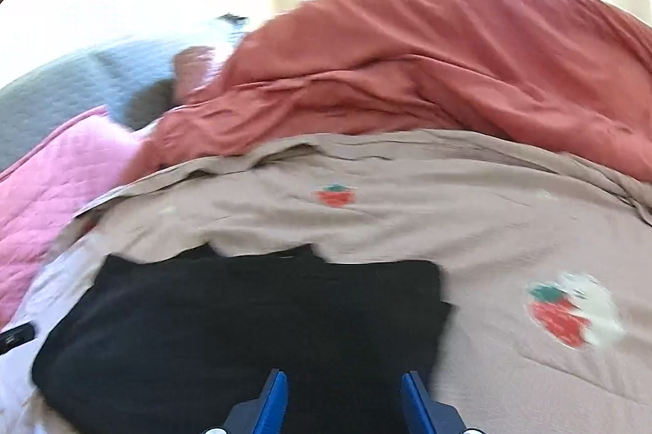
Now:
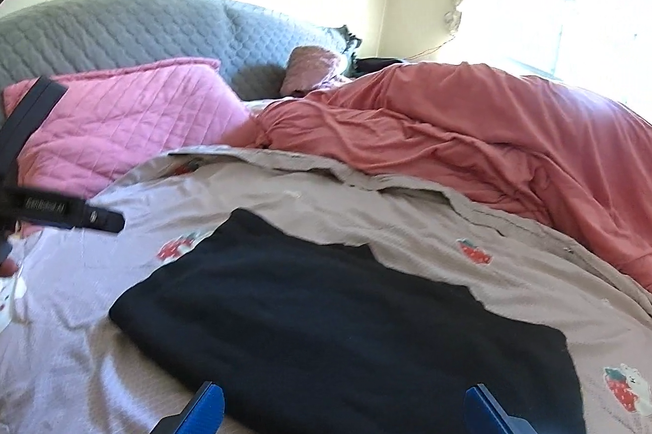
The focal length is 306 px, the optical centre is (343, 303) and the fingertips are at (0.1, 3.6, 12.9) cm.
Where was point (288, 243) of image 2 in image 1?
[140, 271]
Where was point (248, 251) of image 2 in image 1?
[111, 293]
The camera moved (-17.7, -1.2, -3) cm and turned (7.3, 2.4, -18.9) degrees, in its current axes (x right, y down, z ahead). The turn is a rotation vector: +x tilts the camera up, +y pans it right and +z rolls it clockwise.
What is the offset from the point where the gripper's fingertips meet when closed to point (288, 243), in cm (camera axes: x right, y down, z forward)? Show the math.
Same point in image 1: (140, 271)
Lens distortion: too large to triangulate
Depth ≈ 33.6 cm
Right of the camera ≈ -6.2 cm
Down from the camera ≈ -6.8 cm
From the fingertips = (right, down, depth) − fingertips = (-6.2, -6.8, 33.6) − (0.1, 3.6, 12.9) = (-6.3, -10.4, 20.7) cm
Would closing now pinch that exact spot? no
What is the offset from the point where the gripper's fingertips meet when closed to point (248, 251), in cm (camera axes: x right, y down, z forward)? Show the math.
Same point in image 1: (111, 293)
Lens distortion: too large to triangulate
Depth ≈ 30.6 cm
Right of the camera ≈ -10.0 cm
Down from the camera ≈ -5.4 cm
From the fingertips = (right, down, depth) − fingertips = (-10.0, -5.4, 30.6) − (0.1, 3.6, 12.9) = (-10.1, -9.0, 17.7) cm
Would closing now pinch that exact spot? no
